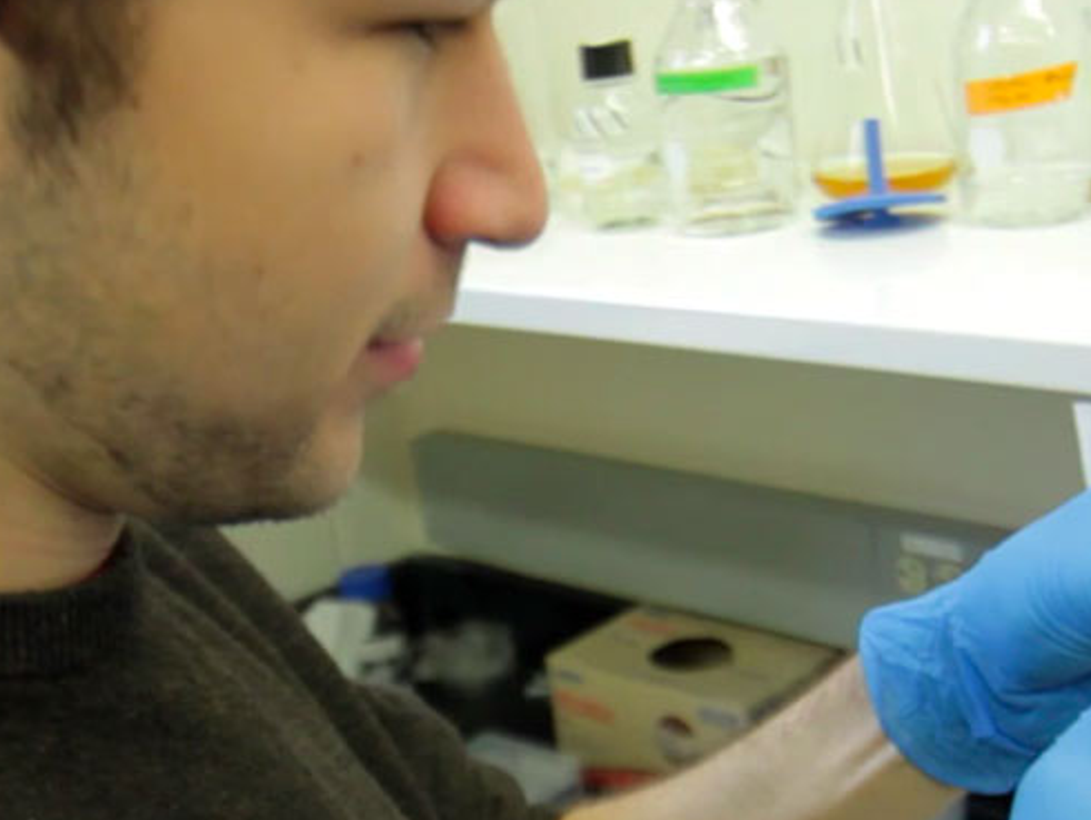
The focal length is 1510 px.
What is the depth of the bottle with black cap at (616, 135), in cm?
130.3
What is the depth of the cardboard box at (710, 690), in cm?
151.9
